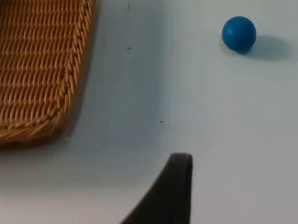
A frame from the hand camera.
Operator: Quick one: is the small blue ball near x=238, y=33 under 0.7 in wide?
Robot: Nope.
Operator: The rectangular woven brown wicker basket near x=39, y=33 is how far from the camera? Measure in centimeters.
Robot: 53.2 cm.
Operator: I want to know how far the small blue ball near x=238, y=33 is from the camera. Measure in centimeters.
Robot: 49.2 cm.
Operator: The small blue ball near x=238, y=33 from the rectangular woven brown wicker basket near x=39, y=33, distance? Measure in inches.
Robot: 10.0 in.
